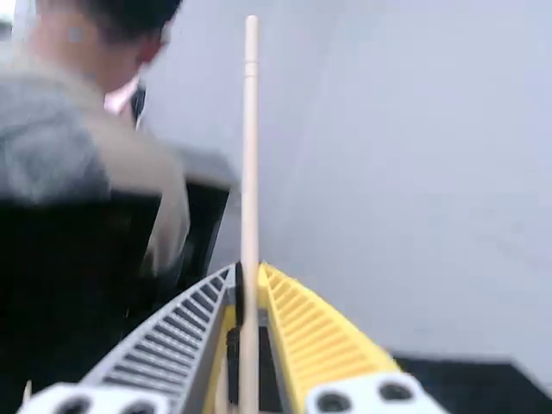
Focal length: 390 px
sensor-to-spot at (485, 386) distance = 24 inches
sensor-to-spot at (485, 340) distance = 31 inches
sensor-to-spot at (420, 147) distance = 40 inches
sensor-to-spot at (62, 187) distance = 15 inches
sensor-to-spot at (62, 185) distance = 15 inches
